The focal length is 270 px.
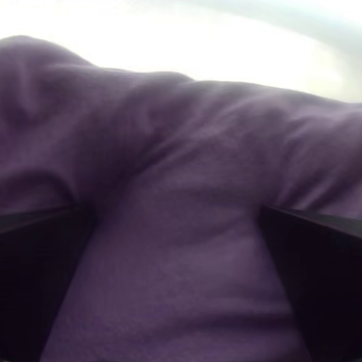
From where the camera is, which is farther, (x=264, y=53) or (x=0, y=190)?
(x=264, y=53)

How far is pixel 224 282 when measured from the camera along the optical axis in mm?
86

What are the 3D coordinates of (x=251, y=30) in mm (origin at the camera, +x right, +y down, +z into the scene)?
(107, -222, 344)

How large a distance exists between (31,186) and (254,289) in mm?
87

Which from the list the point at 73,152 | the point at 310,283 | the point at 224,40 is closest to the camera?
the point at 310,283

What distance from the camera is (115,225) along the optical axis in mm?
98

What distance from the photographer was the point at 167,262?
90 mm

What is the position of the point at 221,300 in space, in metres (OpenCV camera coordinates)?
(0.013, 0.040, 0.083)

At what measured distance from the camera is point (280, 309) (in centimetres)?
8.1

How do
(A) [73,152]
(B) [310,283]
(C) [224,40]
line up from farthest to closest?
1. (C) [224,40]
2. (A) [73,152]
3. (B) [310,283]

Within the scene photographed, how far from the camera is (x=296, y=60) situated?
0.368 meters

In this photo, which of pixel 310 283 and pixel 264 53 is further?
pixel 264 53

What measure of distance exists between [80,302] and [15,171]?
0.052 m

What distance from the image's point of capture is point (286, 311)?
81 mm

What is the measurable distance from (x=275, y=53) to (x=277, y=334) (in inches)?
15.64

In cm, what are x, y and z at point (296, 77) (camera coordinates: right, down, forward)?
(19.0, -16.4, 38.3)

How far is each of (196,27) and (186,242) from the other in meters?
0.341

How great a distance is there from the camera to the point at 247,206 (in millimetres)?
100

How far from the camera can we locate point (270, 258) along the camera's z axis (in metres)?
0.092

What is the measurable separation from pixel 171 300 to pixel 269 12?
0.397 meters

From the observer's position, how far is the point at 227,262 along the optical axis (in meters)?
0.090

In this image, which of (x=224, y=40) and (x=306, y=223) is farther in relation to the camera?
(x=224, y=40)
